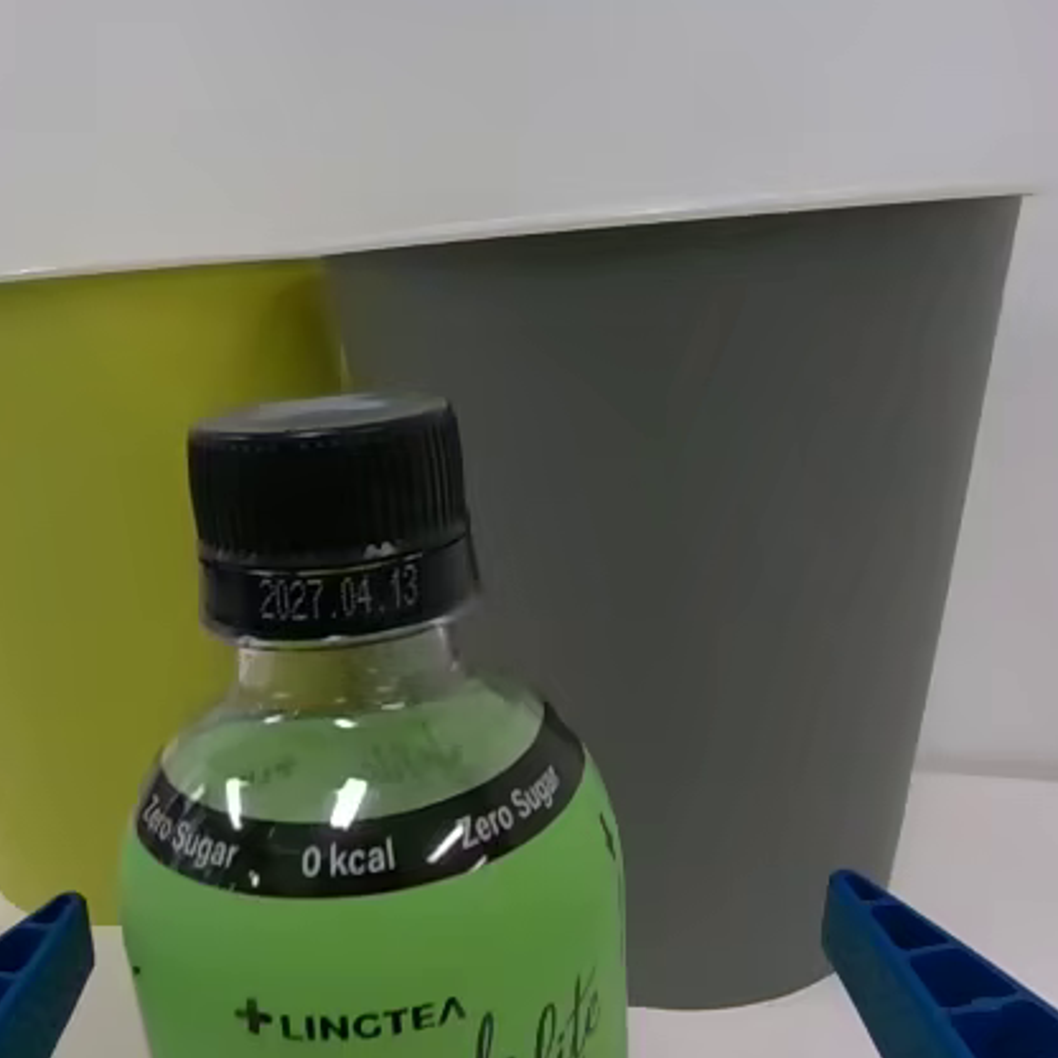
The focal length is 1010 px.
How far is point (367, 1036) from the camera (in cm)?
10.0
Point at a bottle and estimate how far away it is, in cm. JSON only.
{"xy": [375, 952], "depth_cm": 9.8}
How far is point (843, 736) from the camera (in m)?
0.278
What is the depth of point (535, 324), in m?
0.225
